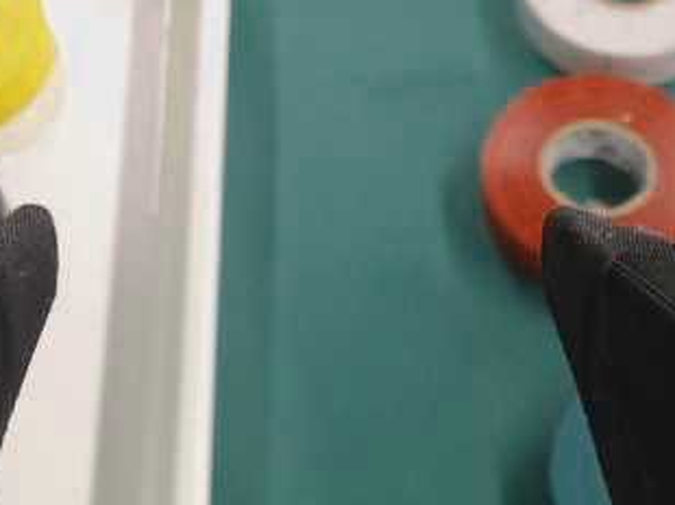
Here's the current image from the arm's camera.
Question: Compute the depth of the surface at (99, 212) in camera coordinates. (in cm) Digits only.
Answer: 46.5

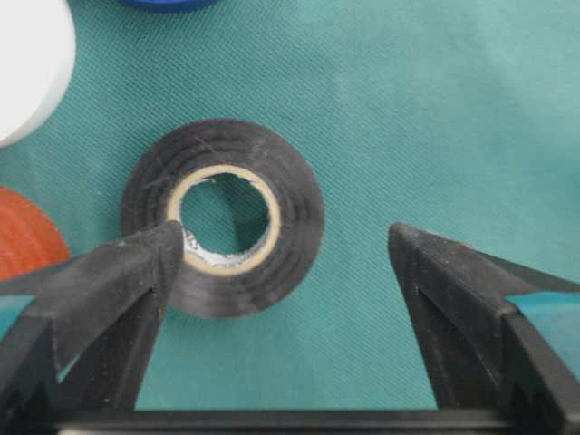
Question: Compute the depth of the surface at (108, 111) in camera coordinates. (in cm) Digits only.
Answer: 20.8

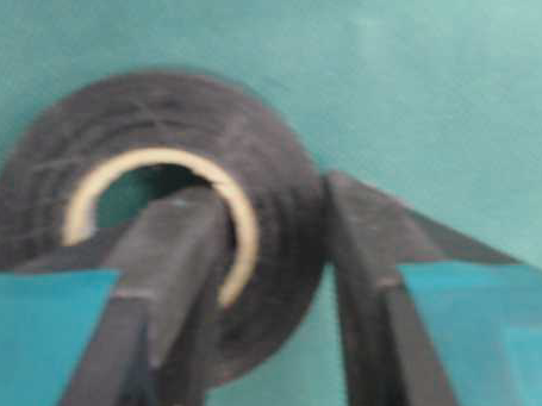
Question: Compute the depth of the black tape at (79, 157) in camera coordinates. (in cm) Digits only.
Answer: 14.0

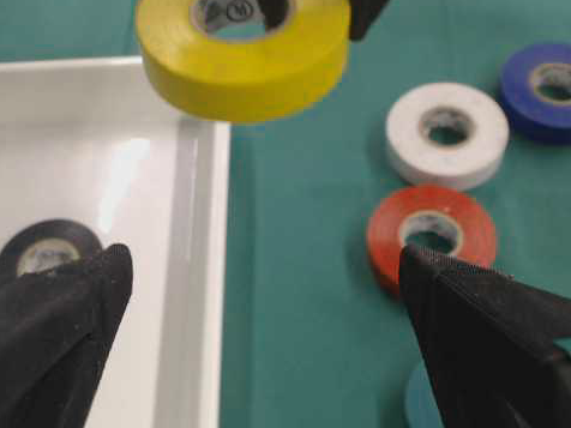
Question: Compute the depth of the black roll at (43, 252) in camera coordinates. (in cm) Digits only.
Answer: 45.9

